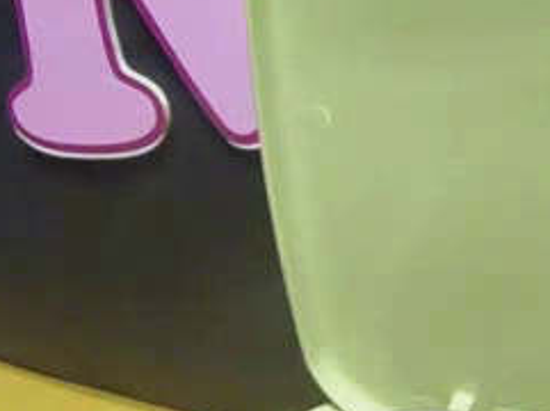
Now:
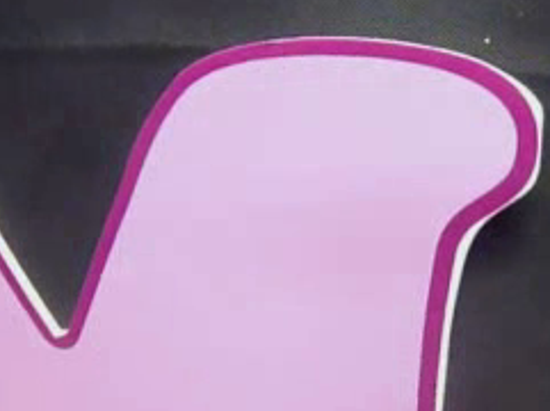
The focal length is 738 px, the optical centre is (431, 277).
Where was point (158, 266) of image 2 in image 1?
out of view
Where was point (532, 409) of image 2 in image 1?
out of view
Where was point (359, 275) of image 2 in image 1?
out of view
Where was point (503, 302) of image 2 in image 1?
out of view
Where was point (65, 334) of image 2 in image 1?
out of view
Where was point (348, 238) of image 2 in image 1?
out of view
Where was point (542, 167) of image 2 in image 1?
out of view
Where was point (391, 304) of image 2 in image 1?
out of view
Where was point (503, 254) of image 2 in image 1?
out of view
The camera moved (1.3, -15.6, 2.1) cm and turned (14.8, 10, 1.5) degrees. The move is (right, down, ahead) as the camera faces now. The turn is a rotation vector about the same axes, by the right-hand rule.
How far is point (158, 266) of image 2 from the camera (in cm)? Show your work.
Same point in image 1: out of view, so can't triangulate
Depth ~ 23.8 cm
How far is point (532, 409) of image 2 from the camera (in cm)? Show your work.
Same point in image 1: out of view, so can't triangulate
Depth ~ 24.9 cm
